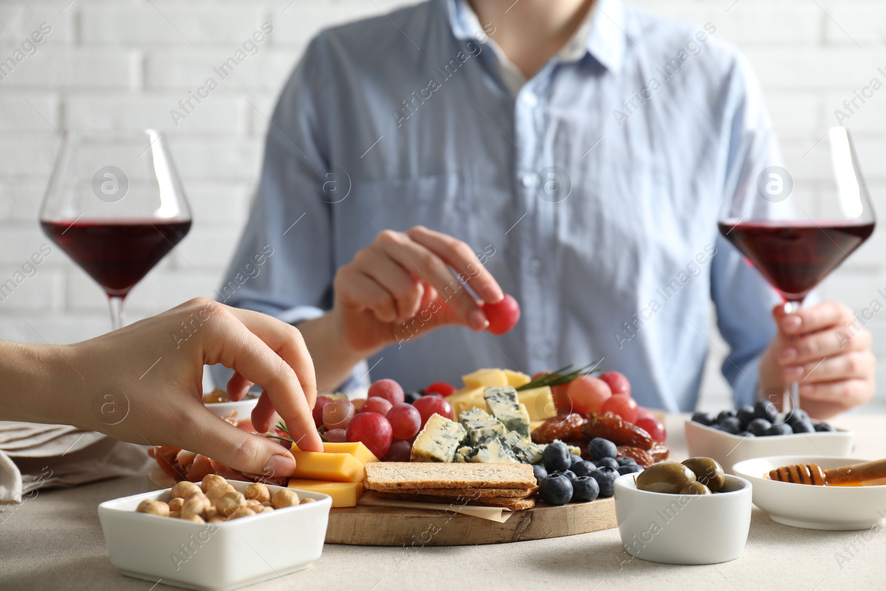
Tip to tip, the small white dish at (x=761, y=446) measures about 10.2 centimetres.
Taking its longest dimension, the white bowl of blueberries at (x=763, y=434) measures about 10.4 centimetres.
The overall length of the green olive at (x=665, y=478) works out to 3.0 centimetres.
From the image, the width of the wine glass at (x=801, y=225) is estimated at 8.7 centimetres.
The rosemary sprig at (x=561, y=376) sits 84.0 centimetres from the camera.
